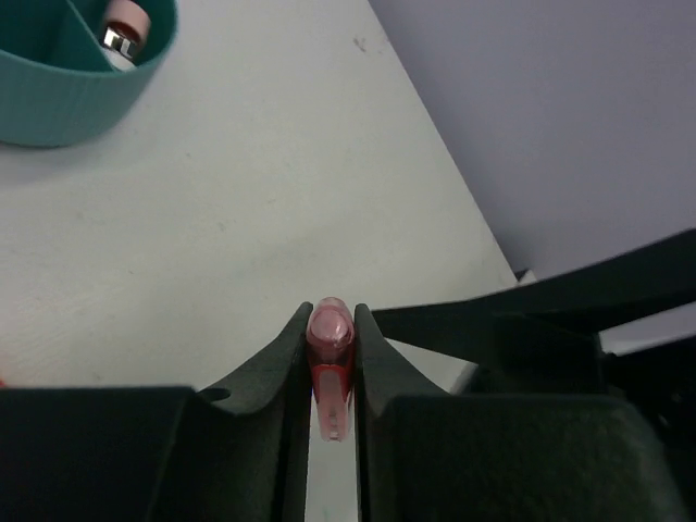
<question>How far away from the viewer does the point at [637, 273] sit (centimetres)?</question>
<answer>about 14.2 centimetres</answer>
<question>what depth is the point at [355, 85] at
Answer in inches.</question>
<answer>about 22.2 inches</answer>
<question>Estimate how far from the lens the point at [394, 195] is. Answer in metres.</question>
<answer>about 0.537 metres</answer>
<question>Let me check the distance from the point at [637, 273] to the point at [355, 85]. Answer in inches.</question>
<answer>about 19.5 inches</answer>
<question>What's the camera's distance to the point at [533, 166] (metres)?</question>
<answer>about 0.672 metres</answer>
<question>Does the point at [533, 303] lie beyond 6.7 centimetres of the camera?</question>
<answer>yes</answer>
